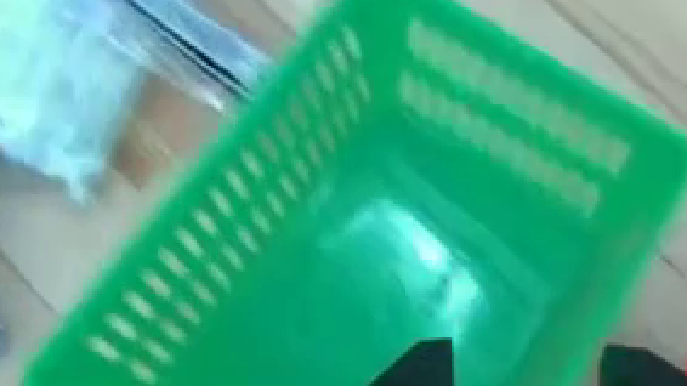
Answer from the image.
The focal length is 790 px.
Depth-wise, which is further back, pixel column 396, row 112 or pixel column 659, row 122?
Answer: pixel column 396, row 112
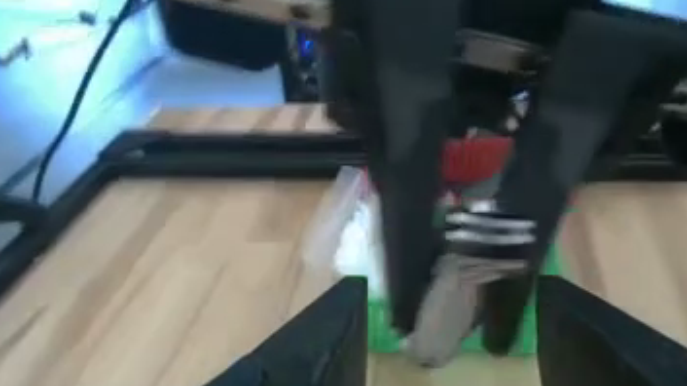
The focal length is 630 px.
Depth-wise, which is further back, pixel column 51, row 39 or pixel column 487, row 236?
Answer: pixel column 51, row 39
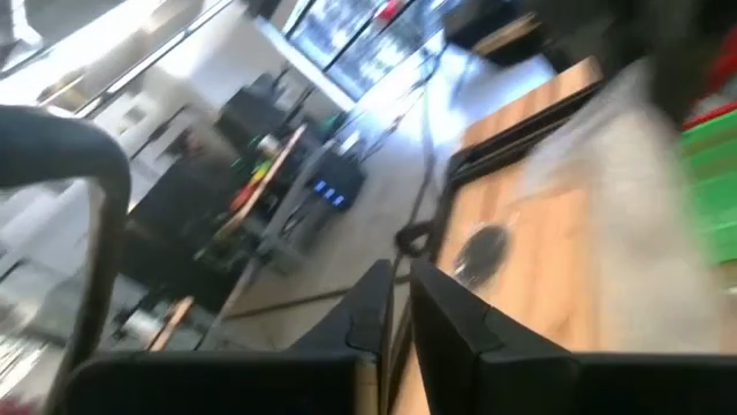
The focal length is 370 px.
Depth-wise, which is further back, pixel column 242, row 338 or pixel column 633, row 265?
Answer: pixel column 242, row 338
